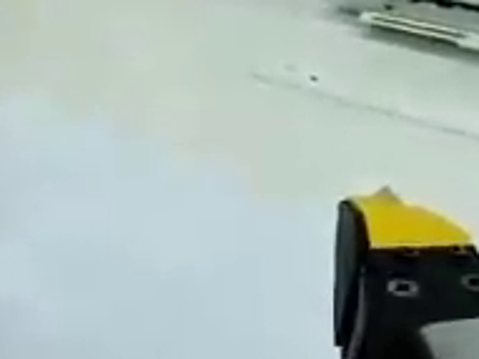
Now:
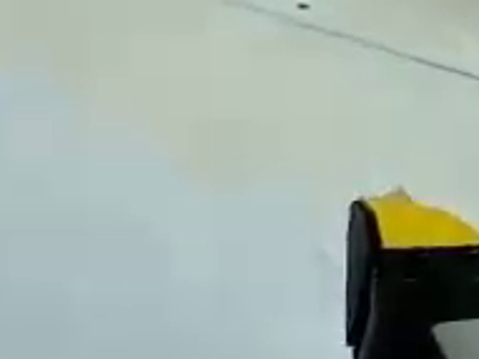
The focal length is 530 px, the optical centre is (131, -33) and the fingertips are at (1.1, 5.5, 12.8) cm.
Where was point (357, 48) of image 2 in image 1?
[354, 112]
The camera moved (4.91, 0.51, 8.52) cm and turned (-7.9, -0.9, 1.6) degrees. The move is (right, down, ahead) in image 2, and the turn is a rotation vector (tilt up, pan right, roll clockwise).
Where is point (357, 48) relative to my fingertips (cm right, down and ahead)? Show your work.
In image 1: (354, 112)
Lens distortion: too large to triangulate
Depth ~ 32.7 cm
Right of the camera ~ 15.0 cm
Down from the camera ~ 5.4 cm
From the fingertips = (right, down, depth) - fingertips = (15.0, 5.4, 32.7) - (1.1, 5.5, 12.8) = (13.9, -0.1, 19.9) cm
Would the fingertips close on that exact spot? no
